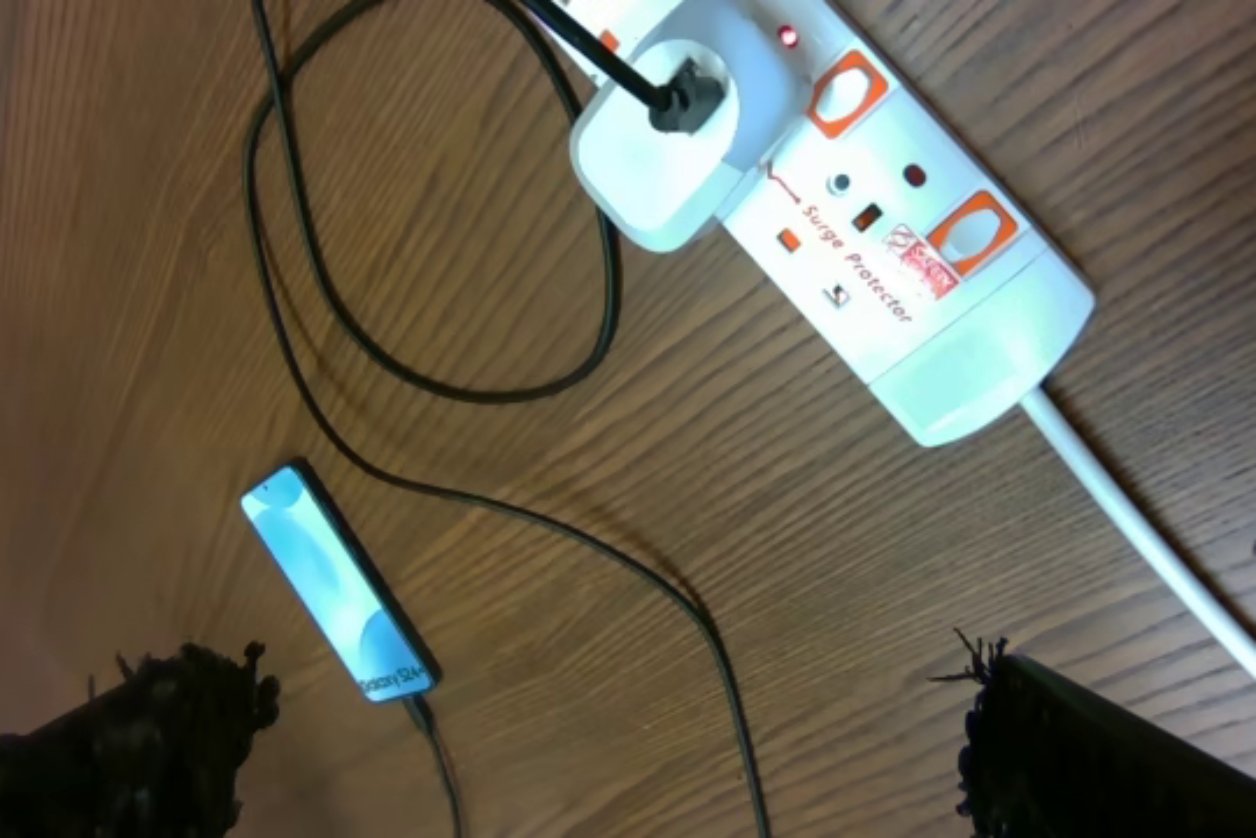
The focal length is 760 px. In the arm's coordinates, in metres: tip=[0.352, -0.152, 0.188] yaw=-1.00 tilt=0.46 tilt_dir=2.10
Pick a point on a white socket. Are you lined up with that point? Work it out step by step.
White socket: at (917, 268)
Spot straight below the gripper: (865, 332)
Offset right in the image ≈ 0.011 m
Offset up in the image ≈ 0.021 m
Image right, in the arm's axes = (cos(yaw), sin(yaw)) = (cos(-1.00), sin(-1.00)) = (0.540, -0.841)
Image up, in the arm's axes = (-sin(yaw), cos(yaw)) = (0.841, 0.540)
Move = offset right · image right + offset up · image up = 0.011 · (0.540, -0.841) + 0.021 · (0.841, 0.540) = (0.024, 0.002) m
New position = tip + move = (0.352, -0.152) + (0.024, 0.002) = (0.376, -0.150) m
Distance to move = √(0.024² + 0.002²) = 0.024 m
Lined up (within 0.02 m)? 0.024 ≥ 0.02, so no
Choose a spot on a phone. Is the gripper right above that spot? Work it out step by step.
Phone: at (336, 585)
Spot straight below the gripper: (865, 332)
Offset right in the image ≈ -0.287 m
Offset up in the image ≈ -0.204 m
Image right, in the arm's axes = (cos(yaw), sin(yaw)) = (cos(-1.00), sin(-1.00)) = (0.540, -0.841)
Image up, in the arm's axes = (-sin(yaw), cos(yaw)) = (0.841, 0.540)
Move = offset right · image right + offset up · image up = -0.287 · (0.540, -0.841) + (-0.204) · (0.841, 0.540) = (-0.327, 0.131) m
New position = tip + move = (0.352, -0.152) + (-0.327, 0.131) = (0.025, -0.021) m
Distance to move = √((-0.327)² + 0.131²) = 0.352 m
Lined up (within 0.02 m)? 0.352 ≥ 0.02, so no
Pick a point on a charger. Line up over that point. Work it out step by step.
Charger: at (678, 96)
Spot straight below the gripper: (865, 332)
Offset right in the image ≈ -0.052 m
Offset up in the image ≈ 0.068 m
Image right, in the arm's axes = (cos(yaw), sin(yaw)) = (cos(-1.00), sin(-1.00)) = (0.540, -0.841)
Image up, in the arm's axes = (-sin(yaw), cos(yaw)) = (0.841, 0.540)
Move = offset right · image right + offset up · image up = -0.052 · (0.540, -0.841) + 0.068 · (0.841, 0.540) = (0.029, 0.080) m
New position = tip + move = (0.352, -0.152) + (0.029, 0.080) = (0.381, -0.072) m
Distance to move = √(0.029² + 0.080²) = 0.085 m
Already lined up (within 0.02 m)? 0.085 ≥ 0.02, so no
